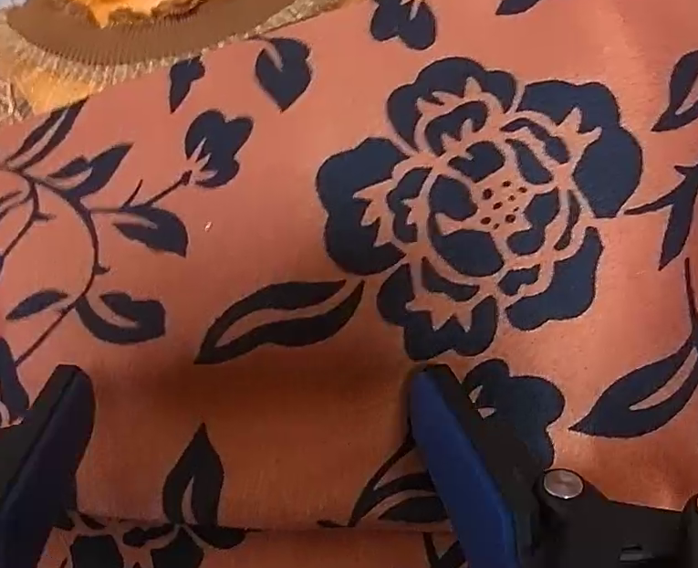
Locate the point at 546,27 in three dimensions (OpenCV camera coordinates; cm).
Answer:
(5.5, -6.5, 13.2)

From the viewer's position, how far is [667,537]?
2.70 inches

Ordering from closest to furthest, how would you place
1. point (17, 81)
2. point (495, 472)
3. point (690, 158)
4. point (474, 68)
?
1. point (495, 472)
2. point (690, 158)
3. point (474, 68)
4. point (17, 81)

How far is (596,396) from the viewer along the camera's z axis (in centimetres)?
11.3

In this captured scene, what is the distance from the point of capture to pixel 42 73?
0.642 feet

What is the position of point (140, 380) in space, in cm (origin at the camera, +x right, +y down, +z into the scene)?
(-5.0, 2.4, 12.9)

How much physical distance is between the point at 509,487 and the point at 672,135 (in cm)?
8.9

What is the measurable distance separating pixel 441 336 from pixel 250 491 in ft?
0.18

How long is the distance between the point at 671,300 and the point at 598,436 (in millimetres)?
33

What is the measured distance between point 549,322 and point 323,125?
7.3 cm

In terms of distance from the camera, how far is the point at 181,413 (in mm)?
125

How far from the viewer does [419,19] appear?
0.15 m

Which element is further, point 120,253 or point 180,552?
point 120,253

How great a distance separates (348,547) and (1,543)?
77 mm

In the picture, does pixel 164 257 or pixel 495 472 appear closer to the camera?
pixel 495 472

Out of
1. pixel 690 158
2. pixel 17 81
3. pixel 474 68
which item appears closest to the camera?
pixel 690 158

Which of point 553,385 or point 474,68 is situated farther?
point 474,68

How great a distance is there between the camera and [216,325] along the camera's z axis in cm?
13.0

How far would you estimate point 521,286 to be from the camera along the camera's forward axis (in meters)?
0.12

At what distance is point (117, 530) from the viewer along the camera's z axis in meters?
0.12

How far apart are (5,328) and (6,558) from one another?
0.10 m

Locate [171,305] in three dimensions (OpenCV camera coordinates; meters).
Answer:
(-0.043, 0.006, 0.133)

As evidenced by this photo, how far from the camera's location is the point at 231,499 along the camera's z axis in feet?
0.39
